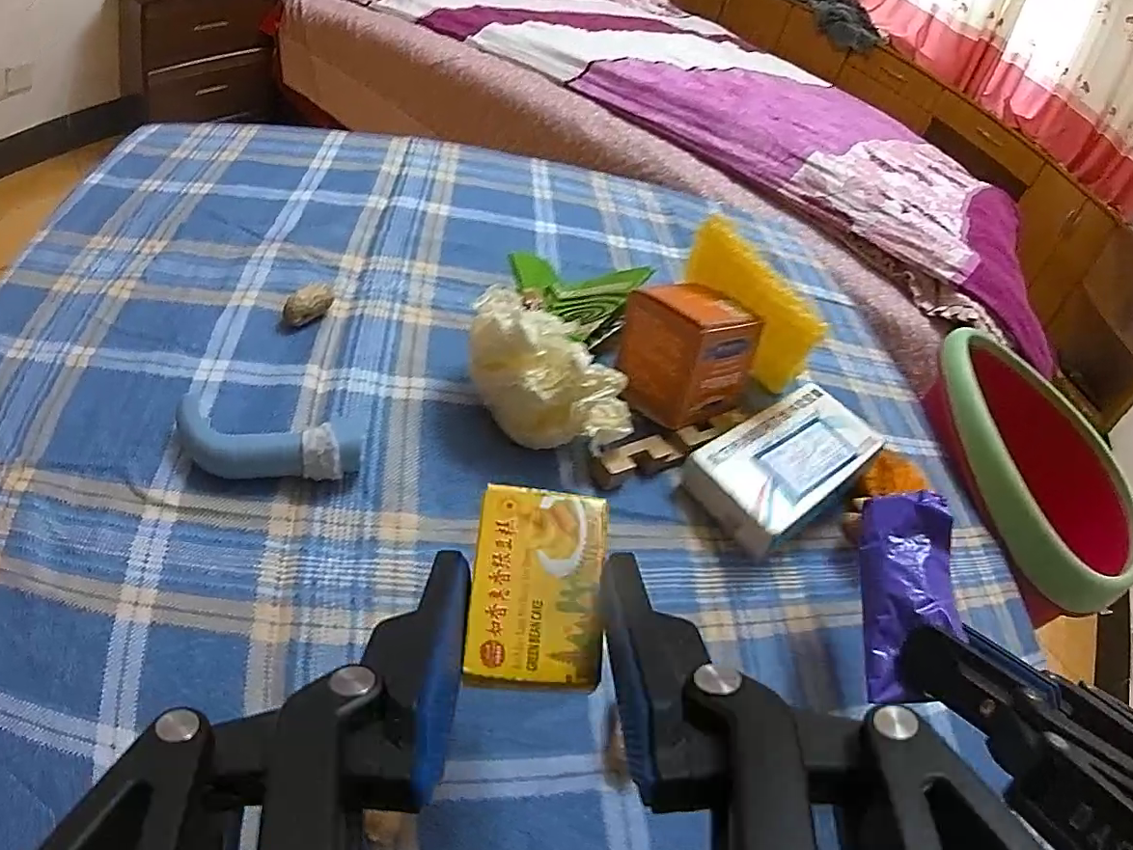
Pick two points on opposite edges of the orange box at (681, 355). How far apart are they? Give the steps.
True size: about 5.9 cm
Endpoints: (621, 338), (747, 375)
Apparent size = sqrt((747 - 621)^2 + (375 - 338)^2) = 131 px
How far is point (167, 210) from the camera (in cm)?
28.0
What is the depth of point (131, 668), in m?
0.135
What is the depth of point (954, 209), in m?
0.993
